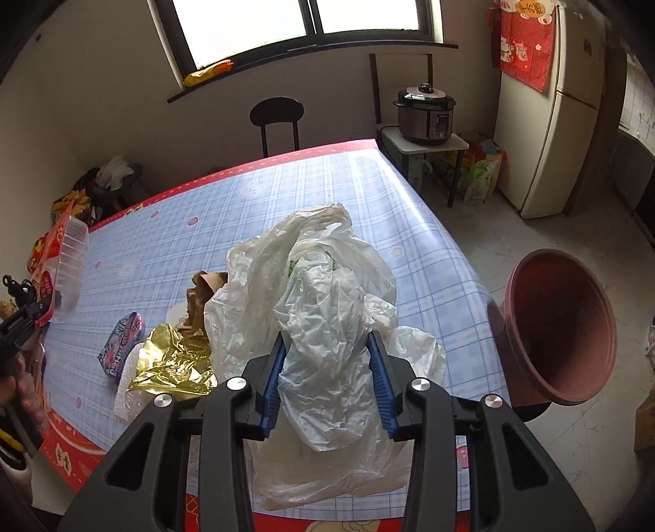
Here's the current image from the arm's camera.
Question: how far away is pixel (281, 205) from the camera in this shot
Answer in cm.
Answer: 42.3 cm

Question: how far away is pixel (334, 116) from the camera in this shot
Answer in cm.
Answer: 118.4 cm

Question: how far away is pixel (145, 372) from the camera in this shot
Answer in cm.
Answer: 19.8 cm

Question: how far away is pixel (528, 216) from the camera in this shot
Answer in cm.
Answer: 115.4 cm

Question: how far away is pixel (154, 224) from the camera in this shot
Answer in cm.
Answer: 49.3 cm

